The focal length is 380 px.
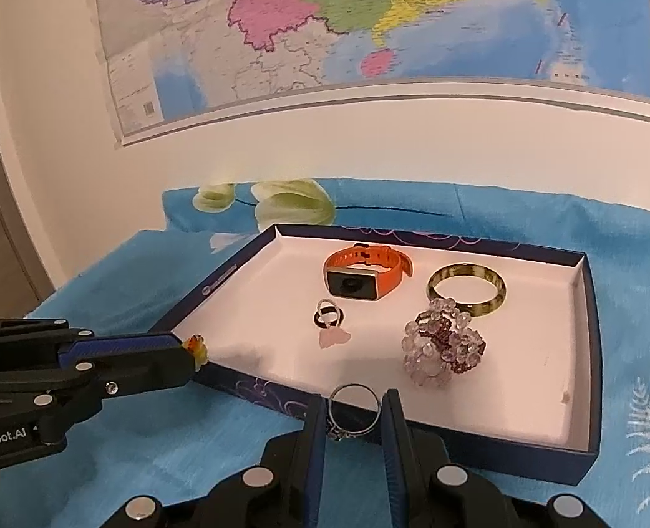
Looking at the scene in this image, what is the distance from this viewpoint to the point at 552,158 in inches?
12.31

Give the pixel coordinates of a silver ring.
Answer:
(354, 410)

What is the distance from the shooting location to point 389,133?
389 mm

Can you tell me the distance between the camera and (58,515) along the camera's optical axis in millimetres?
161

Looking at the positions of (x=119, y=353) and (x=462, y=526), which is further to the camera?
(x=119, y=353)

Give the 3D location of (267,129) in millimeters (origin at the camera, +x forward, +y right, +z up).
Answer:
(461, -73, 171)

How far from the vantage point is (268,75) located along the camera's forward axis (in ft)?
1.380

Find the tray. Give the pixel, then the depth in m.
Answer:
(592, 316), 0.200 m

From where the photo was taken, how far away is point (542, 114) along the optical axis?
298 millimetres

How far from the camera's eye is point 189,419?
22.6cm

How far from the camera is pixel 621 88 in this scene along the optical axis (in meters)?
0.242

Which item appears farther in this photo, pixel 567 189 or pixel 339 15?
pixel 339 15

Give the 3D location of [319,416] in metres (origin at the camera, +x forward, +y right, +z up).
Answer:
(0.103, -0.002, -0.043)

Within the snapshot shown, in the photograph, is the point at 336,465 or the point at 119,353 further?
the point at 336,465

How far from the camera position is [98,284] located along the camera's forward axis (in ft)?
1.418

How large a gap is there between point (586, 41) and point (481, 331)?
28.0 centimetres

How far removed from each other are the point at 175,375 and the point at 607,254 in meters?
0.369

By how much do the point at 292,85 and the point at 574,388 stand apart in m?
0.409

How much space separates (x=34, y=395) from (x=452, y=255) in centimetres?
30.3
